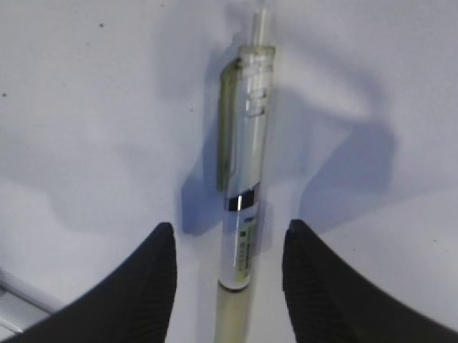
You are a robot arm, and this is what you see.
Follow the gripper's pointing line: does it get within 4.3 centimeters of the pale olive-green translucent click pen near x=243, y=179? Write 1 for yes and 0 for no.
1

